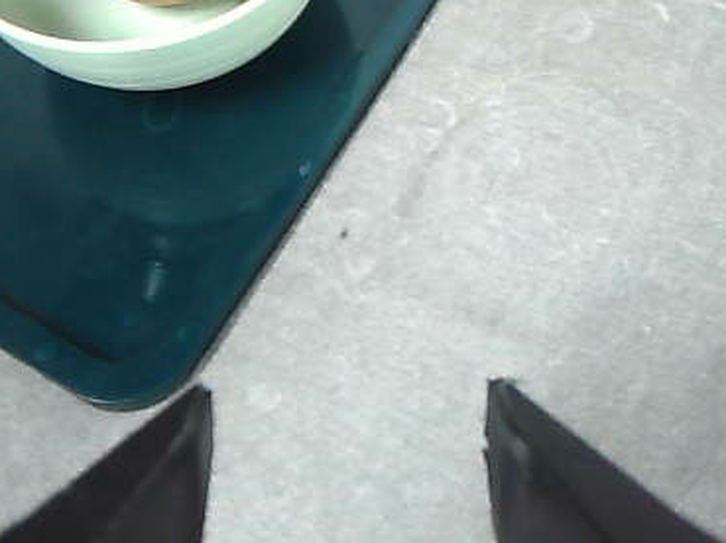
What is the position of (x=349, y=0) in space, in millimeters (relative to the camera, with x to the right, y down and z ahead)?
(-5, -102, 328)

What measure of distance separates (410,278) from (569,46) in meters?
0.108

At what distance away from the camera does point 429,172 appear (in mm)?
303

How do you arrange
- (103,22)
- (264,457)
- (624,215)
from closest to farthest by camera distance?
(264,457)
(624,215)
(103,22)

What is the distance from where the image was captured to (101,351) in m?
0.279

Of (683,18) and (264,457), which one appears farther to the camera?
(683,18)

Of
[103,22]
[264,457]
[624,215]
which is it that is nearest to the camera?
[264,457]

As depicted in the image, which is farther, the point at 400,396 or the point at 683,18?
the point at 683,18

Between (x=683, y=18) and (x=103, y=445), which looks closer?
(x=103, y=445)

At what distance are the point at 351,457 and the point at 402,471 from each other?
16 mm

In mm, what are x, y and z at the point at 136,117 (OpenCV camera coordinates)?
(-81, -55, 313)

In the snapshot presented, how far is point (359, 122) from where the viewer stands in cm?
31.1

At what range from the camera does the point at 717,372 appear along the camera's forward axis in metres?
0.274

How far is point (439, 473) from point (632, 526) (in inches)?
7.14

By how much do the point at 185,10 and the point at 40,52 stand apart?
2.90 inches

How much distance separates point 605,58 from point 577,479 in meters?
0.249

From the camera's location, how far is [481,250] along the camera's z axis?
0.291 meters

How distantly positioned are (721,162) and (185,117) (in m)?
0.184

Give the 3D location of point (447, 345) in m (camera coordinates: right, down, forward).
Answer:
(0.026, 0.023, 0.280)

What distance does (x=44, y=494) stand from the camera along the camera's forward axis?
0.267m

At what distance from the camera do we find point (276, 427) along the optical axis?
273 mm

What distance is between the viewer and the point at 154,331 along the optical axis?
28.1 centimetres

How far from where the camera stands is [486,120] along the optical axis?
31.0 cm
